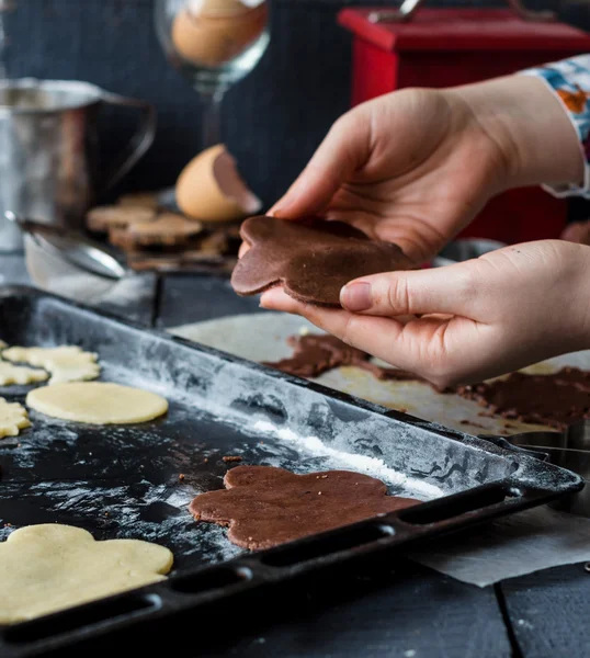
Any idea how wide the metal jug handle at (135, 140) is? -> Around 1.6 in.
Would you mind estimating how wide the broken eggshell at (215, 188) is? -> Around 1.6 in.
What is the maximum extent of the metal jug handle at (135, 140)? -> Around 2.3 in.
